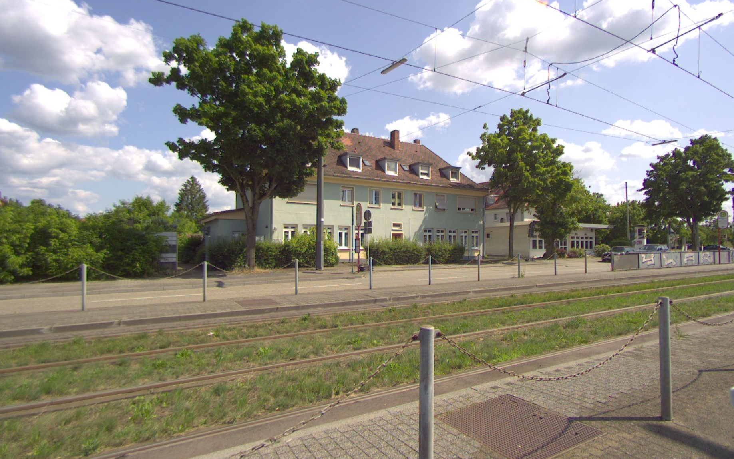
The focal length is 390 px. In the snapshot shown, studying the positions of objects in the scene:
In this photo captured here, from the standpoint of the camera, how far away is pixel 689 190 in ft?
153

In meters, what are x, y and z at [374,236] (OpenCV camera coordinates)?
(0.58, 0.57, 30.98)

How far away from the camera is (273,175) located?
20.4 metres

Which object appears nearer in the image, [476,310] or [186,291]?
[476,310]

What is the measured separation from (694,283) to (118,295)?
63.3 feet

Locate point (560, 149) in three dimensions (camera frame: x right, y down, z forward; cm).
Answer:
(1620, -643, 3301)

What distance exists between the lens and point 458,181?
35956mm

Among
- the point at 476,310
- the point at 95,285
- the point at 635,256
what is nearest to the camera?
the point at 476,310

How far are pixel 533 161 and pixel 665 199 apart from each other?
81.7 feet

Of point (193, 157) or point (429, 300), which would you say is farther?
point (193, 157)

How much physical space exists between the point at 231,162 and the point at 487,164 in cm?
2372

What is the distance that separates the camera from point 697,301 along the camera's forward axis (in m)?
10.0

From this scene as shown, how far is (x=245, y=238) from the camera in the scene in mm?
19643

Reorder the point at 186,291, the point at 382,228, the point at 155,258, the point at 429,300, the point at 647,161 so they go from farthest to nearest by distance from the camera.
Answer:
the point at 647,161 > the point at 382,228 > the point at 155,258 > the point at 186,291 > the point at 429,300

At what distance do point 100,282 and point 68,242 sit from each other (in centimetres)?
283

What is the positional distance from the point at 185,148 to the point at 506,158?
25.6 m

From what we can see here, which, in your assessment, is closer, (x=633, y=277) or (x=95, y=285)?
(x=95, y=285)

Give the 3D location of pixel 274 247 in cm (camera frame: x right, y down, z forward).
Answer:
(-543, 100, 2302)

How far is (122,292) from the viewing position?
13.2 metres

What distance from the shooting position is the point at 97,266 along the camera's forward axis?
1676cm

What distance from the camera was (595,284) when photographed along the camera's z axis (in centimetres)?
1389

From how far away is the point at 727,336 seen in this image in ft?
18.3

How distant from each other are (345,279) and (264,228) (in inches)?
466
